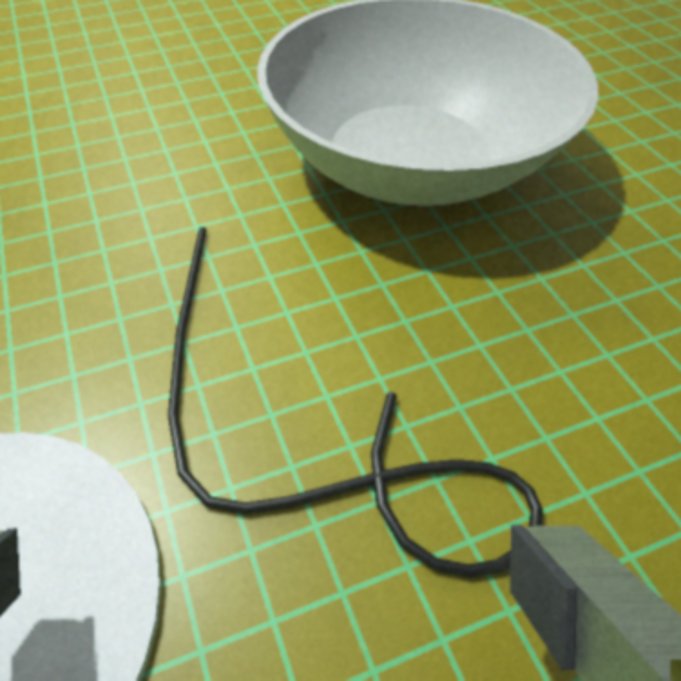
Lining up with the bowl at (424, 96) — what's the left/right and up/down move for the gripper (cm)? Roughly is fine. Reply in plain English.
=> To aim the arm at the bowl, jog it 7 centimeters to the right and 15 centimeters up.
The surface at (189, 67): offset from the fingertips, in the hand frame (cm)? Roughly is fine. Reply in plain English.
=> Your fingertips get to the surface at (189, 67) if you move the hand 5 centimeters to the left, 18 centimeters up and 20 centimeters forward.
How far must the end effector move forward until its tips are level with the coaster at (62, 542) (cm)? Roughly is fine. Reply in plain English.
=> Measured along the approach axis, the fingertips are short of the coaster at (62, 542) by 3 centimeters.
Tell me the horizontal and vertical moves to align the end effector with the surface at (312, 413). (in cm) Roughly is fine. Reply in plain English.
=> The end effector points straight at the surface at (312, 413) after shifting 1 centimeter to the right and 2 centimeters up.
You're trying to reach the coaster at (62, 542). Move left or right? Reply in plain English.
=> Relative to the gripper, the coaster at (62, 542) is on the left.
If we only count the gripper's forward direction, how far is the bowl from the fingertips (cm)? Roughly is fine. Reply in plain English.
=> Along the tool axis, the bowl sits beyond the tool tip by 17 centimeters.
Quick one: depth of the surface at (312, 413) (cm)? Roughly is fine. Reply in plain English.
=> Seen from the camera, the surface at (312, 413) lies at a depth of 19 centimeters.
